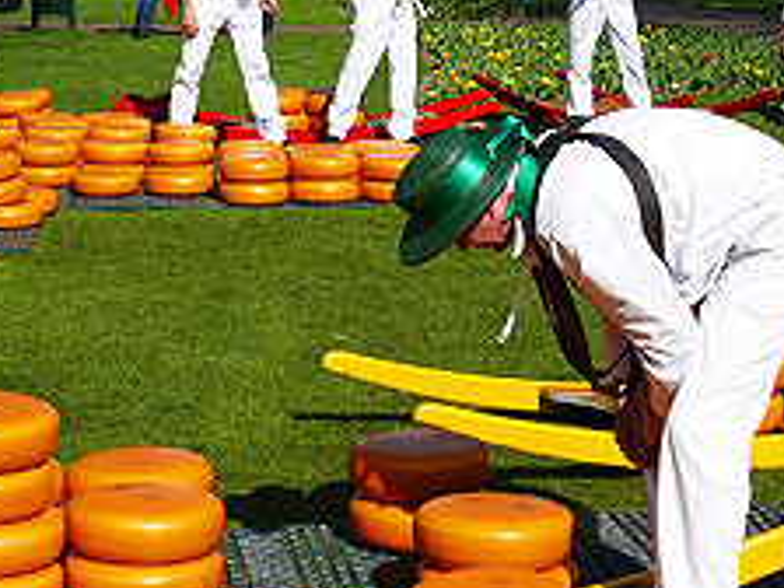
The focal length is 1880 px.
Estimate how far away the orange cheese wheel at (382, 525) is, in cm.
618.6
